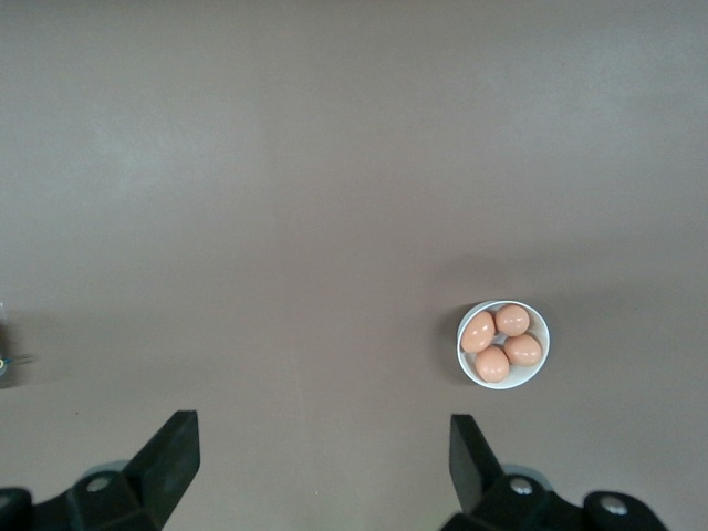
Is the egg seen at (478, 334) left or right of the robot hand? right
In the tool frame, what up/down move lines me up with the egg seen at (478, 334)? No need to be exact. down 3 inches
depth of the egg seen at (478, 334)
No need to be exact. about 21 inches
